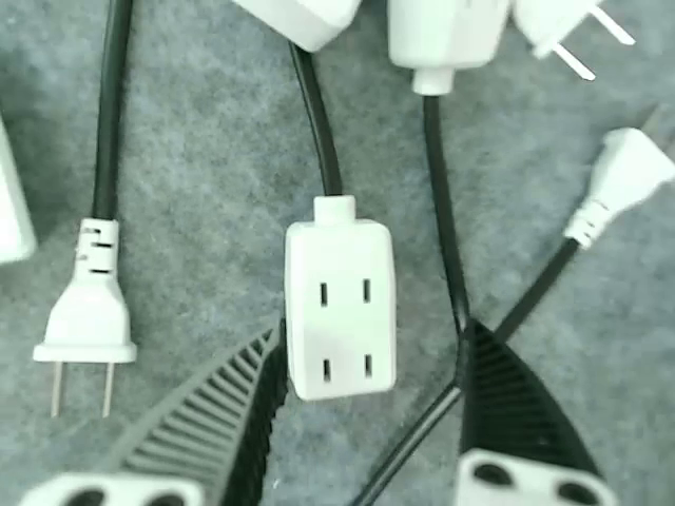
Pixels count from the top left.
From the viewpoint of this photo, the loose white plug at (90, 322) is 12.7 cm away.
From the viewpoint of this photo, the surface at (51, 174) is 12.9 cm away.
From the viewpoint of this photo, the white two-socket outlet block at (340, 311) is 13.3 cm away.
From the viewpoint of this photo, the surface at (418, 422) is 16.4 cm away.
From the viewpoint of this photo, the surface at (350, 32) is 14.1 cm away.
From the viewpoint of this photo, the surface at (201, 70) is 13.3 cm away.
